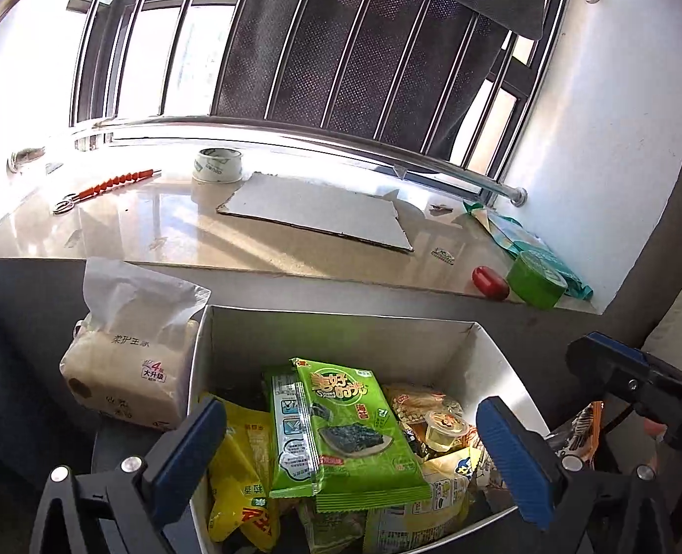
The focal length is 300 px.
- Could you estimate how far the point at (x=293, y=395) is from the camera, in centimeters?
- 24.2 cm
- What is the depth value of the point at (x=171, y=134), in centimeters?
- 59.7 cm
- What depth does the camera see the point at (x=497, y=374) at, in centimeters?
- 27.9 cm
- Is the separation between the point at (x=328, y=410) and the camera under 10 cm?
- no
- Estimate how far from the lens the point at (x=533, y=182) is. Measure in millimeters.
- 739 mm
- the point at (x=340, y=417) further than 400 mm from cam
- no
